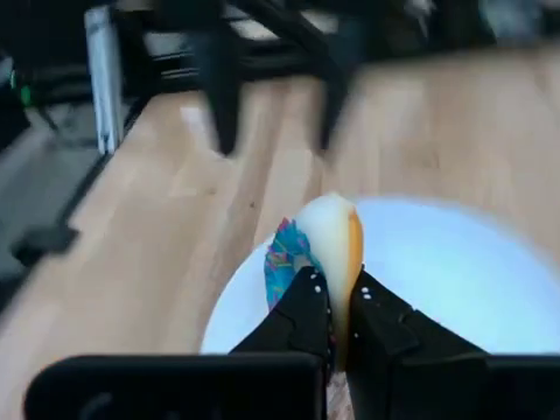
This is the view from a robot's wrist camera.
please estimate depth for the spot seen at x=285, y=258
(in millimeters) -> 114
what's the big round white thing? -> looks like a plate
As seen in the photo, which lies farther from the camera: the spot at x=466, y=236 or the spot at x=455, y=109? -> spot at x=455, y=109
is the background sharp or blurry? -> blurry
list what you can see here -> A black gripper holding a small white, orange and speckled blue item, a white plate, a wooden tabletop, and blurry dark equipment behind.
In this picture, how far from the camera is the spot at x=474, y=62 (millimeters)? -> 399
